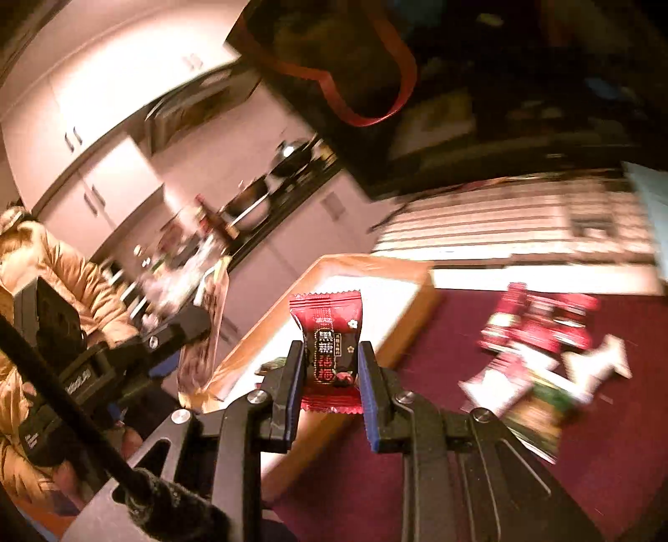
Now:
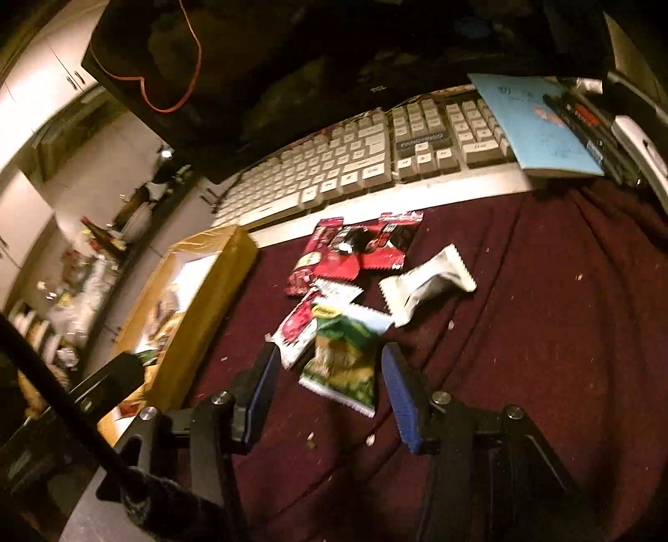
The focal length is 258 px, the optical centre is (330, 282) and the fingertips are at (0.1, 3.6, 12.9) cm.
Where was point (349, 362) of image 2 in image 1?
[549, 422]
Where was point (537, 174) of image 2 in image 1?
out of view
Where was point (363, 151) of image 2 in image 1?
[541, 221]
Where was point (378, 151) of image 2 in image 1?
[556, 226]
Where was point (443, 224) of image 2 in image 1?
[608, 313]
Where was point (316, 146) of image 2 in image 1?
[493, 200]
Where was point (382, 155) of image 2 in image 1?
[560, 231]
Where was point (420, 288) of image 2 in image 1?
[601, 371]
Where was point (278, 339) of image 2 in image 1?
[476, 388]
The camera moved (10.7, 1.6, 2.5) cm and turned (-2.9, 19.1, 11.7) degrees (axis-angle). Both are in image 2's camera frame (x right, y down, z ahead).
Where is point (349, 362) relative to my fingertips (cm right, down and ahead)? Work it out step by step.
Match in image 1: (549, 422)
Lens distortion: too large to triangulate
Estimated depth ≈ 12.9 cm
Right of the camera ≈ 1.0 cm
Down from the camera ≈ 4.2 cm
Offset = (right, down, depth) − fingertips = (1.0, 4.2, 12.9) − (0.1, 3.6, 12.9) = (0.9, 0.6, 0.0) cm
Between the fingers? yes
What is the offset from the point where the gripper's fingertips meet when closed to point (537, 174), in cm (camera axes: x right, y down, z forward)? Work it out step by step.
Match in image 1: out of view, so can't triangulate
Estimated depth ≈ 12.4 cm
Right of the camera ≈ 14.4 cm
Down from the camera ≈ -7.5 cm
Offset = (right, down, depth) − fingertips = (14.4, -7.5, 12.4) − (0.1, 3.6, 12.9) = (14.3, -11.1, -0.5) cm
Between the fingers? no
